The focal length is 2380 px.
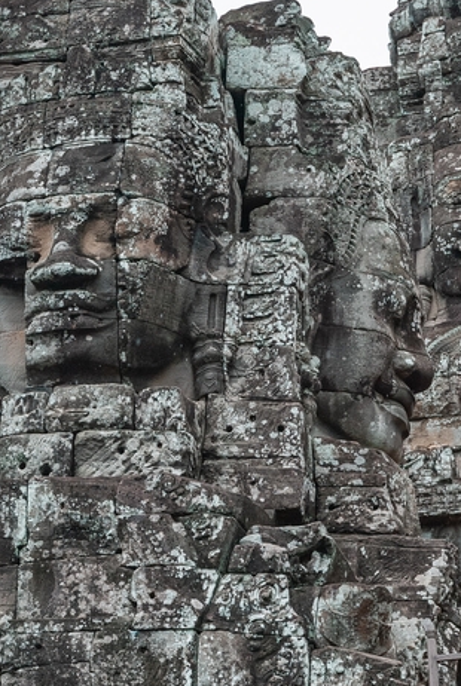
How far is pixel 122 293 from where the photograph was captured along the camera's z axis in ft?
53.0

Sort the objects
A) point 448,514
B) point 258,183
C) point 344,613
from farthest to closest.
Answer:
1. point 448,514
2. point 258,183
3. point 344,613

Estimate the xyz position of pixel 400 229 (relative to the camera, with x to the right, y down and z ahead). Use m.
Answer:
(1.32, -0.88, 18.47)

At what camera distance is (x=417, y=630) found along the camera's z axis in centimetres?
1556

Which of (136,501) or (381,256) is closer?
(136,501)

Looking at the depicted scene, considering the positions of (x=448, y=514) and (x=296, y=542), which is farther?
(x=448, y=514)

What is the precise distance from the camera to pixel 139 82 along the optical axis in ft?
55.0

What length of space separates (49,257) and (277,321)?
1.63 m

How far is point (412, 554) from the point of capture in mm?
16088

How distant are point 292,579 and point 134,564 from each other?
987 millimetres

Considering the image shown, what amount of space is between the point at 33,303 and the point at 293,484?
2.19 meters

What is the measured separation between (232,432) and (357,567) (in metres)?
1.24

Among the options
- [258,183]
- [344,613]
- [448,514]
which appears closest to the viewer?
[344,613]

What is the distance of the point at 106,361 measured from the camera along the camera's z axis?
634 inches

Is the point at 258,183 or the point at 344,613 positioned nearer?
the point at 344,613

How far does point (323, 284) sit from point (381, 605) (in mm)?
3129

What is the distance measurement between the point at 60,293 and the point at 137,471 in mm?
1474

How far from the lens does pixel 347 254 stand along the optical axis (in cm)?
1763

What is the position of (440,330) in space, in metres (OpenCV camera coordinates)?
(2.33, -0.14, 26.43)

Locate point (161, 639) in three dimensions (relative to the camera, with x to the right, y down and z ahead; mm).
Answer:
(-423, 1813, 14561)

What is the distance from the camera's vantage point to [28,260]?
16.5 m

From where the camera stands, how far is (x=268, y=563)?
14.8 m

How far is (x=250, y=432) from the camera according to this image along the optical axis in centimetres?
1609
